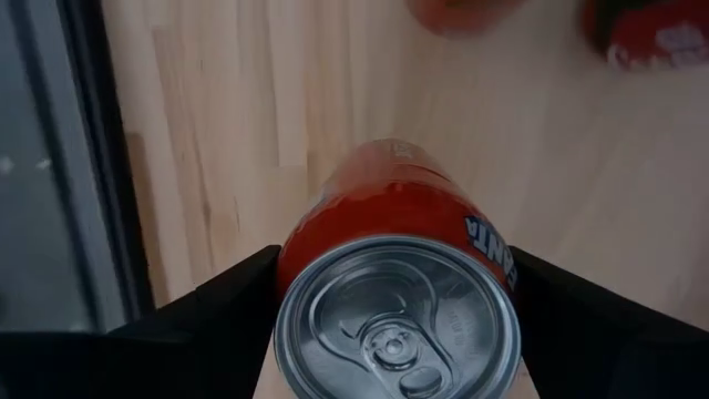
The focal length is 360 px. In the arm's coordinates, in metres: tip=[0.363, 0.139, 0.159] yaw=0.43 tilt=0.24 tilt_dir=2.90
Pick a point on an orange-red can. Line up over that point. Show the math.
Orange-red can: at (388, 223)
Going straight down, the gripper lands at: (390, 265)
Error right in the picture ≈ 0.002 m
Error up in the picture ≈ 0.021 m
Picture right, in the arm's axes = (cos(yaw), sin(yaw)) = (cos(0.43), sin(0.43)) = (0.909, 0.417)
Picture up, in the arm's axes = (-sin(yaw), cos(yaw)) = (-0.417, 0.909)
Move = error right * picture right + error up * picture up = 0.002 * (0.909, 0.417) + 0.021 * (-0.417, 0.909) = (-0.007, 0.020) m
New position = tip + move = (0.363, 0.139) + (-0.007, 0.020) = (0.356, 0.159) m
Distance to move = sqrt((-0.007)^2 + 0.020^2) = 0.021 m
Lined up to begin with (within 0.02 m)? 0.021 >= 0.02, so no
